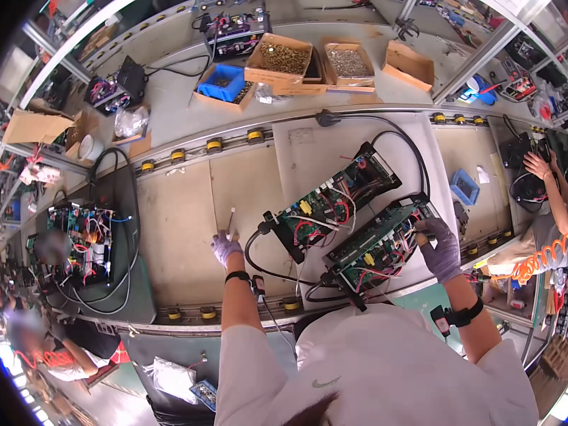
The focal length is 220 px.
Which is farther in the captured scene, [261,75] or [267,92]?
[267,92]

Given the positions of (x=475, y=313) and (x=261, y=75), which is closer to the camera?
(x=475, y=313)

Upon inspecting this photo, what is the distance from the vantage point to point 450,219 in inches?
24.24

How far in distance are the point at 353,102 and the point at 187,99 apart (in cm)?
60.6

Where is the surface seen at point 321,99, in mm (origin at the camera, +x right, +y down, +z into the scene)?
(120, -388, 664)

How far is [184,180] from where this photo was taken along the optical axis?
29.74 inches

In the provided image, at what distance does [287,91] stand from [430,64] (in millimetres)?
700

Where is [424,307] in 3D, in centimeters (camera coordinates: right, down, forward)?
(107.8, 74.3, 132.5)

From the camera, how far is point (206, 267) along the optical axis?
0.71m

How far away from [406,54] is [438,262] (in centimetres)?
93.1

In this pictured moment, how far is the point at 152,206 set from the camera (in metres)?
0.77

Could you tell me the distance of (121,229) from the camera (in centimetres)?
66.5

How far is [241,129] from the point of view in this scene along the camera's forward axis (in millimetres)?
695

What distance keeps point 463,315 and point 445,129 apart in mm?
809

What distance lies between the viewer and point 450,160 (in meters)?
0.74

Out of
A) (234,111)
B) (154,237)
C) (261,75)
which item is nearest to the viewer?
(261,75)

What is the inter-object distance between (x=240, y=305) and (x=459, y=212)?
2.910 ft

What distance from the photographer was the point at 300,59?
612 millimetres

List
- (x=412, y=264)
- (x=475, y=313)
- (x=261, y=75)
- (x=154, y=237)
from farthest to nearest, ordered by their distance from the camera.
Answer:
(x=154, y=237) → (x=412, y=264) → (x=261, y=75) → (x=475, y=313)

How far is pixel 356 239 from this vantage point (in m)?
0.59

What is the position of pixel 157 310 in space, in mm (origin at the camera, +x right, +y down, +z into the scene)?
(-498, 373, 686)

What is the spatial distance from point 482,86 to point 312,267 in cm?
117.7
